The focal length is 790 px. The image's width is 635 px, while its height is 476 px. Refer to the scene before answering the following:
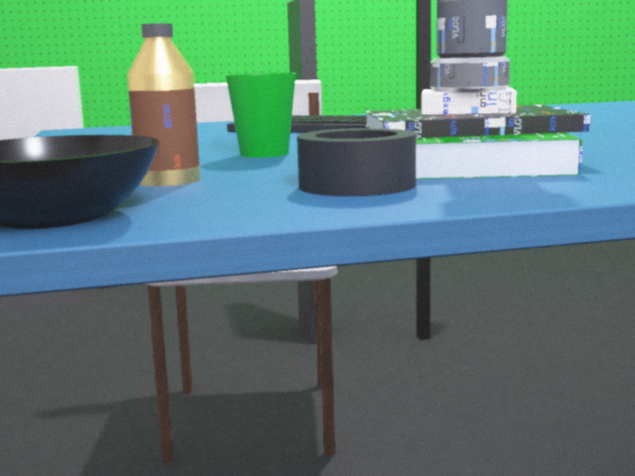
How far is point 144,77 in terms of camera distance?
2.443 ft

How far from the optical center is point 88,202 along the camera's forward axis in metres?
0.577

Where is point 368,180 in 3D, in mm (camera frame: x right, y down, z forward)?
(44, -49, 679)

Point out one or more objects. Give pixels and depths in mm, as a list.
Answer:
- book (482, 123): 794 mm
- bowl (43, 180): 544 mm
- cup (262, 112): 931 mm

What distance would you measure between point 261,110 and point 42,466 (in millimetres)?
1277

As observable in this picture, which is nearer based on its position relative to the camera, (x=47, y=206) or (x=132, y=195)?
(x=47, y=206)

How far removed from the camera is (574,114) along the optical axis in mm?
799

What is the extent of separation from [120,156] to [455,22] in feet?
1.349

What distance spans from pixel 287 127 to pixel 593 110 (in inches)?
29.87

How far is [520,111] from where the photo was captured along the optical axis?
33.42 inches

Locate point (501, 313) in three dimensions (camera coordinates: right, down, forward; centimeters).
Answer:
(65.1, 26.6, 279.2)

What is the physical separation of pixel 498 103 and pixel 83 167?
462 mm

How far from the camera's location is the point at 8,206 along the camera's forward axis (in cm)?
55.6

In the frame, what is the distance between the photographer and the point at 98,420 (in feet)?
6.771

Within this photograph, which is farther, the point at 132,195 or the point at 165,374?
the point at 165,374

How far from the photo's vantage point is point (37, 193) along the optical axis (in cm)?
54.9

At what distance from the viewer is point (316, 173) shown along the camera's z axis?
2.270 ft

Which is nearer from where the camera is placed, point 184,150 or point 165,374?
point 184,150
